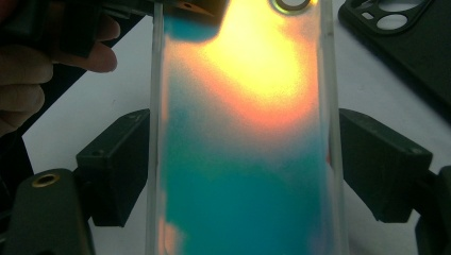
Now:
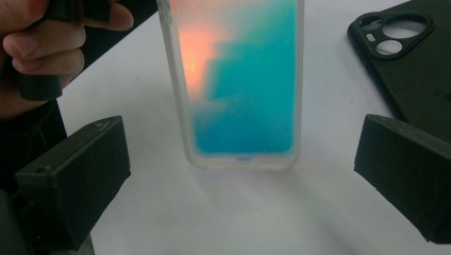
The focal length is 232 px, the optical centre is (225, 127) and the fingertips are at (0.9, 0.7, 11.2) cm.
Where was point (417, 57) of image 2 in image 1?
[428, 27]
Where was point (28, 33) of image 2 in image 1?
out of view
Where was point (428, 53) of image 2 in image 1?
[440, 20]
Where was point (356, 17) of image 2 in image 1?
[346, 0]
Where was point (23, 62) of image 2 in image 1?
out of view
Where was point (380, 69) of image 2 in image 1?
[387, 46]
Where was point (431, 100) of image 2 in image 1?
out of view
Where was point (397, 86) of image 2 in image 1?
[415, 60]
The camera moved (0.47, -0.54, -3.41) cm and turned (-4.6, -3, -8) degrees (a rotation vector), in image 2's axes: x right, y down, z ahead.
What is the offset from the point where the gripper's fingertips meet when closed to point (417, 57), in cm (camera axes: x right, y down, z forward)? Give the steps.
In image 1: (428, 27)
Lens distortion: small
Corrected for the turn = (428, 27) rotated by (4.6, 3, 8) degrees = (473, 31)
Disparity in x = 473 - 417 = 56 px
Pixels from centre = 473 - 225 = 248 px
Depth = (focal length * move right - pixels from centre * move ahead) / disparity = (232 * 0.47 - 248 * (-3.41)) / 56 = (109.04 - (-845.68)) / 56 = 954.72 / 56 = 17.0 cm
Right of the camera ~ 14.2 cm
Down from the camera ~ -5.2 cm
Offset = (right, down, depth) - fingertips = (14.2, -5.2, 17.0) - (0.9, 0.7, 11.2) = (13.3, -5.9, 5.8) cm
Would closing now pinch that exact spot? no
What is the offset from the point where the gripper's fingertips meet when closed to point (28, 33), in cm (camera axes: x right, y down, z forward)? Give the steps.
In image 1: out of view, so can't triangulate
Estimated depth ~ 13.7 cm
Right of the camera = (x - centre x) * depth / focal length = (28 - 225) * 13.7 / 232 = -11.6 cm
Down from the camera = (y - centre y) * depth / focal length = (33 - 127) * 13.7 / 232 = -5.6 cm
Offset = (right, down, depth) - fingertips = (-11.6, -5.6, 13.7) - (0.9, 0.7, 11.2) = (-12.5, -6.3, 2.5) cm
Would closing now pinch that exact spot? no
